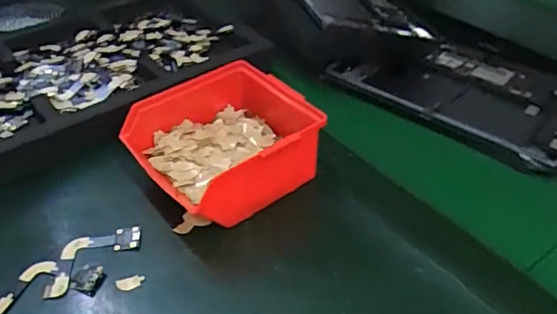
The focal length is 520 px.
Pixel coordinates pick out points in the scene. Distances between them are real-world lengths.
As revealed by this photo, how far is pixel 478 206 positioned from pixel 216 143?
0.322 metres

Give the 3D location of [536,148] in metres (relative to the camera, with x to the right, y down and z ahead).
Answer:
(0.237, -0.008, 0.483)

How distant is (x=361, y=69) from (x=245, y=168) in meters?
0.272

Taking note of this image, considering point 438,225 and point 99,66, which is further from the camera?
point 99,66

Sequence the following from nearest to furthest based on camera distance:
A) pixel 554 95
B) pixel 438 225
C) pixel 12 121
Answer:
pixel 438 225, pixel 12 121, pixel 554 95

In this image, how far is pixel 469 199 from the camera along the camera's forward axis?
598 millimetres

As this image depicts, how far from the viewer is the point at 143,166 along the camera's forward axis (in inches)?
16.83

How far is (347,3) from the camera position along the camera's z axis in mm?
644

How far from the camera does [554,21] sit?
38.05 inches

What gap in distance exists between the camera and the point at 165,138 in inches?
17.82

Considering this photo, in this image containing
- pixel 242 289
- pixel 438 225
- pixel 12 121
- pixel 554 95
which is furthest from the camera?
pixel 554 95

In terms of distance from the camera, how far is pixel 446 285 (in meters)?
0.379

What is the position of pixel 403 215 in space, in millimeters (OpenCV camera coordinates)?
(100, 47, 423)

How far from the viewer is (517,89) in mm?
550

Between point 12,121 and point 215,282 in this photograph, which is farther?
point 12,121

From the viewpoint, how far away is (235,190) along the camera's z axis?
39.1cm

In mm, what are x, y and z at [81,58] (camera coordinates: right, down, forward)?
(-219, -110, 574)

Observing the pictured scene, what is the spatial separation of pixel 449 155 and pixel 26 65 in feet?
1.568

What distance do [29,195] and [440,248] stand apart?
1.098 feet

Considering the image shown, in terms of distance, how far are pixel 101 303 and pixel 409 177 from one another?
0.383m

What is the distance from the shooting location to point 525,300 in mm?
362

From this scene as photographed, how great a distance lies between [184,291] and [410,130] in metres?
0.332

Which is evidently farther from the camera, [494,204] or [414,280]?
[494,204]
